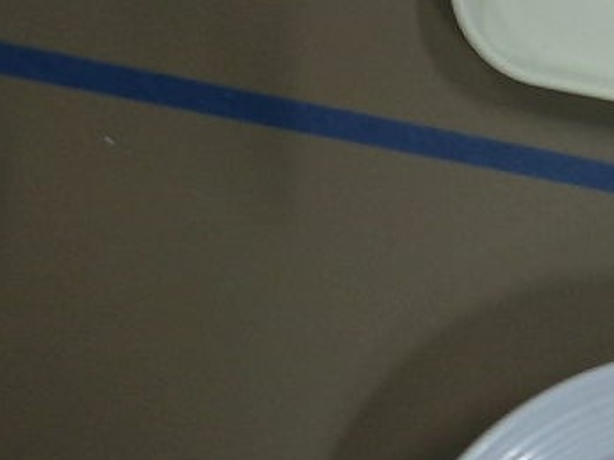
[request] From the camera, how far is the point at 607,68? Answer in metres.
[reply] Its depth is about 0.289 m.
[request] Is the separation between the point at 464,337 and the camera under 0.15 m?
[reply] No.
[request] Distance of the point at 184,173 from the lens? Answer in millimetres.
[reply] That's 292 mm.
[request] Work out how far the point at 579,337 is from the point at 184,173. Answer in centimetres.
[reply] I'd say 15.2 cm.
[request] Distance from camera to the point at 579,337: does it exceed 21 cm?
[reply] Yes.
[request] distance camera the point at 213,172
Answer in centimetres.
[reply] It's 29.2 cm away.
